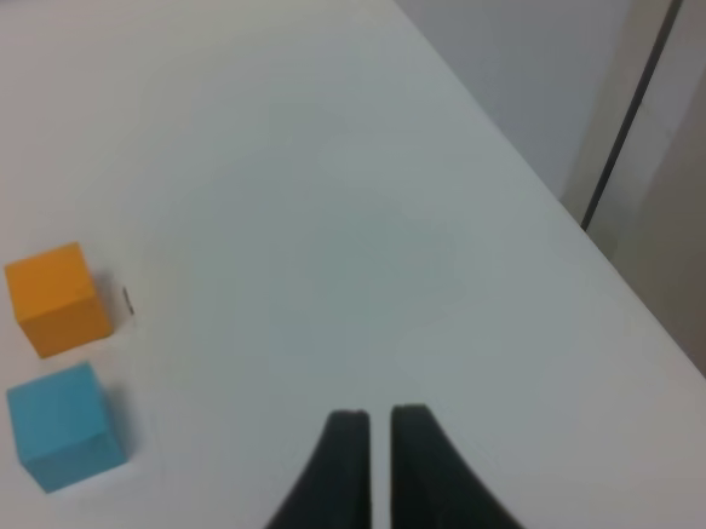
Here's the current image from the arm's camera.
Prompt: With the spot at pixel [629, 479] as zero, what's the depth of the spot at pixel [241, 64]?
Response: approximately 8.6 inches

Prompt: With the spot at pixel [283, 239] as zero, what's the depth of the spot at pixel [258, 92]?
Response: approximately 3.7 inches

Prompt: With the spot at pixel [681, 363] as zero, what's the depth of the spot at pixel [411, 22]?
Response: approximately 8.2 inches

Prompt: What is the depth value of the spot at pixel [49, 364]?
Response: approximately 15.8 inches

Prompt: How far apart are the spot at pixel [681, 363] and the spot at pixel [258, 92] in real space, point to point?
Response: approximately 13.5 inches

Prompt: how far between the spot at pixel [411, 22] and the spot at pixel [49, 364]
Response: approximately 15.3 inches

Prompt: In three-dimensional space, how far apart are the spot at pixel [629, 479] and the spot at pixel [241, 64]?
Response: approximately 15.9 inches

